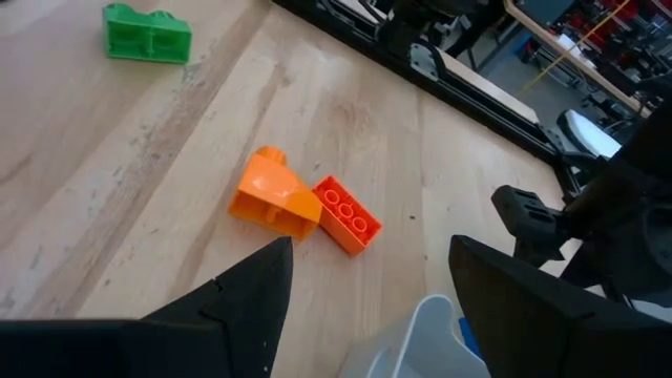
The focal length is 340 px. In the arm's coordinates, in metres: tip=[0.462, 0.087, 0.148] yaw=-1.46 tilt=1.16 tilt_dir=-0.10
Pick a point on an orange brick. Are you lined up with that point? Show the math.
Orange brick: at (275, 200)
Going straight down, the gripper lands at: (249, 366)
Error right in the picture ~ -0.010 m, after correcting for the viewing angle (in raw pixels, the point is right of the landing spot)
Error up in the picture ~ 0.098 m
Picture right, in the arm's axes = (cos(yaw), sin(yaw)) = (cos(-1.46), sin(-1.46)) = (0.111, -0.994)
Picture up, in the arm's axes = (-sin(yaw), cos(yaw)) = (0.994, 0.111)
Move = error right * picture right + error up * picture up = -0.010 * (0.111, -0.994) + 0.098 * (0.994, 0.111) = (0.096, 0.021) m
Goal = tip + move = (0.462, 0.087) + (0.096, 0.021) = (0.558, 0.108) m
Distance to move = sqrt(0.096**2 + 0.021**2) = 0.098 m
Lined up (within 0.02 m)? 0.098 >= 0.02, so no
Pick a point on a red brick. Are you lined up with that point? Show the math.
Red brick: at (347, 214)
Going straight down, the gripper lands at: (249, 366)
Error right in the picture ~ 0.054 m
Error up in the picture ~ 0.118 m
Picture right, in the arm's axes = (cos(yaw), sin(yaw)) = (cos(-1.46), sin(-1.46)) = (0.111, -0.994)
Picture up, in the arm's axes = (-sin(yaw), cos(yaw)) = (0.994, 0.111)
Move = error right * picture right + error up * picture up = 0.054 * (0.111, -0.994) + 0.118 * (0.994, 0.111) = (0.123, -0.041) m
Goal = tip + move = (0.462, 0.087) + (0.123, -0.041) = (0.585, 0.046) m
Distance to move = sqrt(0.123**2 + (-0.041)**2) = 0.130 m
Lined up (within 0.02 m)? 0.130 >= 0.02, so no
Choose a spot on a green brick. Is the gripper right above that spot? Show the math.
Green brick: at (147, 34)
Going straight down, the gripper lands at: (249, 366)
Error right in the picture ~ -0.141 m
Error up in the picture ~ 0.223 m
Picture right, in the arm's axes = (cos(yaw), sin(yaw)) = (cos(-1.46), sin(-1.46)) = (0.111, -0.994)
Picture up, in the arm's axes = (-sin(yaw), cos(yaw)) = (0.994, 0.111)
Move = error right * picture right + error up * picture up = -0.141 * (0.111, -0.994) + 0.223 * (0.994, 0.111) = (0.206, 0.165) m
Goal = tip + move = (0.462, 0.087) + (0.206, 0.165) = (0.668, 0.252) m
Distance to move = sqrt(0.206**2 + 0.165**2) = 0.264 m
Lined up (within 0.02 m)? 0.264 >= 0.02, so no
